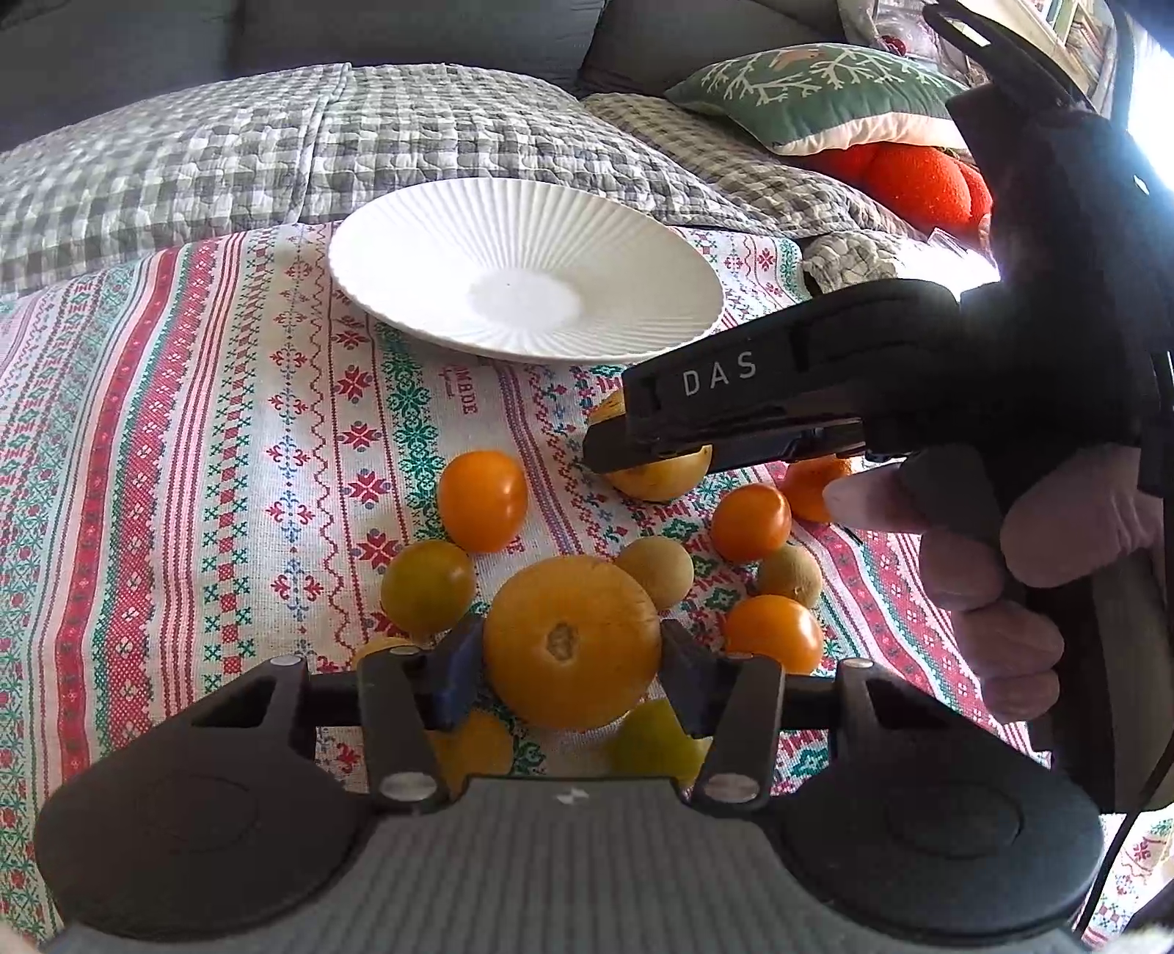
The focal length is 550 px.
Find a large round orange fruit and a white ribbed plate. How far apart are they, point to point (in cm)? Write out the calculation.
Large round orange fruit: pixel (572, 630), depth ≈ 13.1 cm
White ribbed plate: pixel (519, 269), depth ≈ 31.2 cm
Gap in the image plane ≈ 17.6 cm
Depth gap = 31.2 - 13.1 = 18.1 cm
Total distance = √(gap in the image plane² + depth gap²) = √(17.6² + 18.1²) = 25.2 cm
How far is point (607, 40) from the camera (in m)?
0.644
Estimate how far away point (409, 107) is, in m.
0.378
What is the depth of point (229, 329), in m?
0.236
